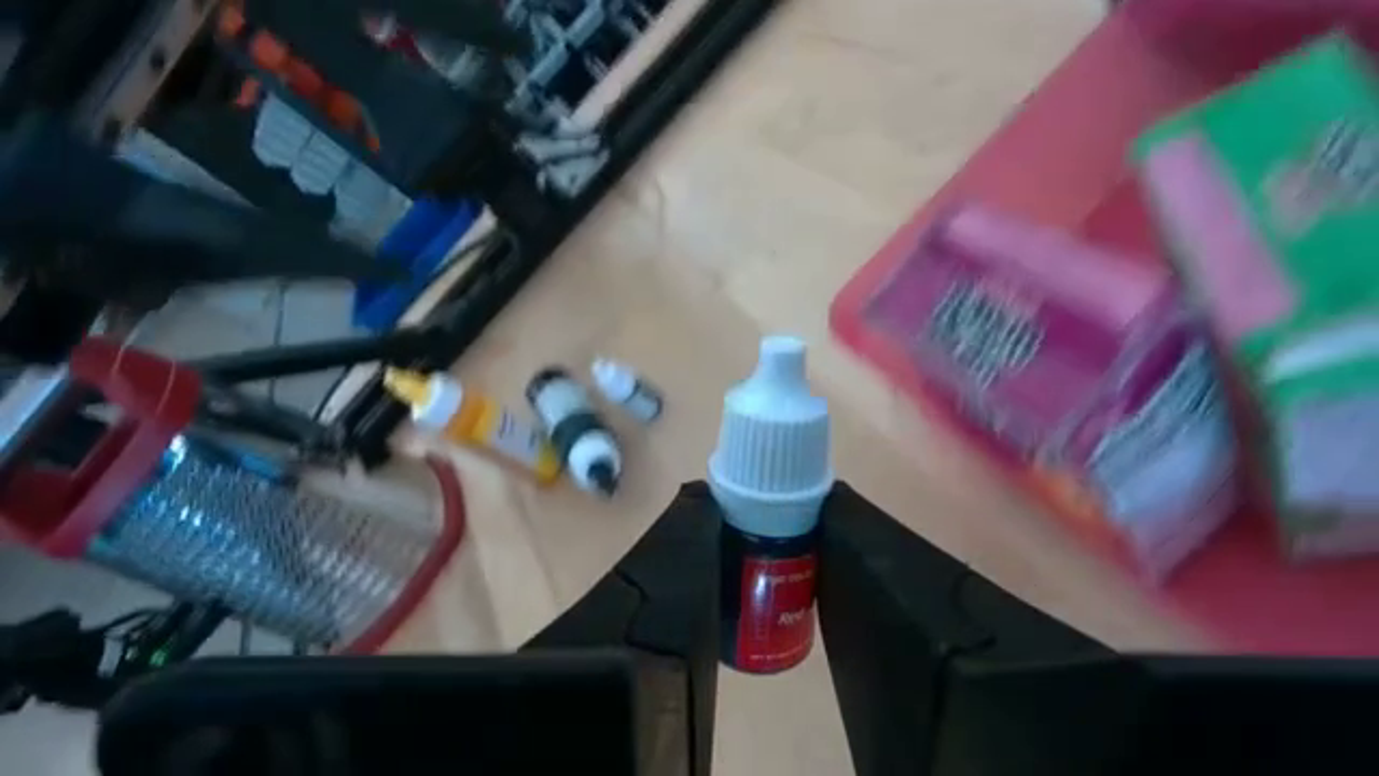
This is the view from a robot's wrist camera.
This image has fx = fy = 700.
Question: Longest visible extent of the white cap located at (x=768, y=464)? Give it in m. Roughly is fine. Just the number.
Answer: 0.03

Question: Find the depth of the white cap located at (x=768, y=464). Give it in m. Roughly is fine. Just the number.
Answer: 0.09

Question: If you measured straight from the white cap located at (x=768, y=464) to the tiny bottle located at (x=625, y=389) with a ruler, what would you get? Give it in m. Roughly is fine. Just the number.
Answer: 0.31

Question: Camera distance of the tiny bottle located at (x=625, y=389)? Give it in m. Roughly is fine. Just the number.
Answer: 0.40

